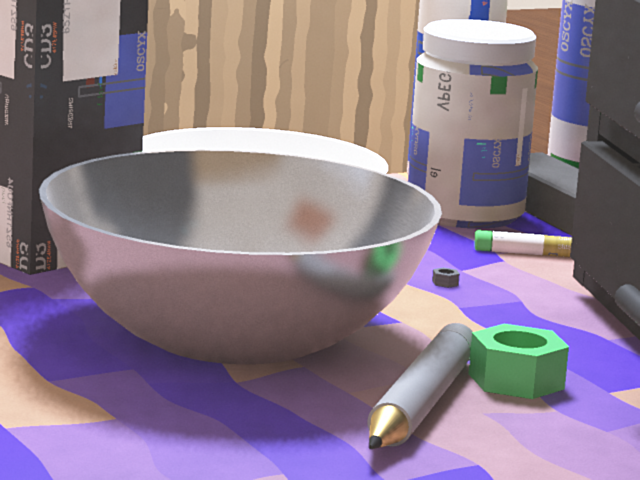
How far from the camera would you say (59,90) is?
3.335 ft

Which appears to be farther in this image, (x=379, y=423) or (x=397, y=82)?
(x=397, y=82)

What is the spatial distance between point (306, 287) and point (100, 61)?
0.222 meters

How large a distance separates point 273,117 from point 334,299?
0.750 m

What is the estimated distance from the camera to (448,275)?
105.3cm

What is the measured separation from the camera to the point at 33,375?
0.892 m

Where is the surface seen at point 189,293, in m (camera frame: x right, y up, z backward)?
(-0.056, -0.023, -0.868)

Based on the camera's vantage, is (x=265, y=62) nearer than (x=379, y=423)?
No

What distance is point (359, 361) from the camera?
93.6 cm

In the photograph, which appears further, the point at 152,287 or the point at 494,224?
the point at 494,224

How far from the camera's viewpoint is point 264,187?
1.029 meters

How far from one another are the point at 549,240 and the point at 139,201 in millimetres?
243

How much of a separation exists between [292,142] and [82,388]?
0.357m

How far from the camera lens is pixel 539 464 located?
0.828 metres

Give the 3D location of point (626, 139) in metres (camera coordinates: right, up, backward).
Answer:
(0.152, 0.050, -1.011)

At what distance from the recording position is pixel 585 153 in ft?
3.394

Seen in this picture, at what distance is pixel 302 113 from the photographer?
1633 mm

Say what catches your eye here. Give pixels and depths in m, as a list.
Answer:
- marker [419,387]: 0.856 m
- bowl [239,217]: 1.026 m
